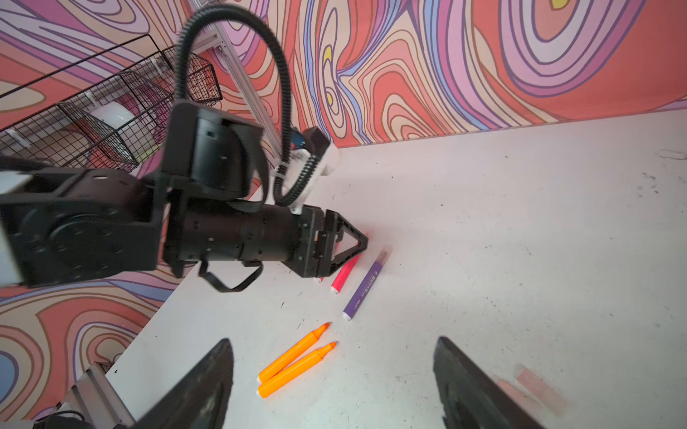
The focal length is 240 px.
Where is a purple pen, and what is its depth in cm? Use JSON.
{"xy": [349, 311], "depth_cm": 36.4}
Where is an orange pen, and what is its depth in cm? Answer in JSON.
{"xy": [313, 358], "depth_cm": 33.7}
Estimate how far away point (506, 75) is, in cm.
49.3
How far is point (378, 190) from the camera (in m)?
0.547
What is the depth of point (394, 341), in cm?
32.0
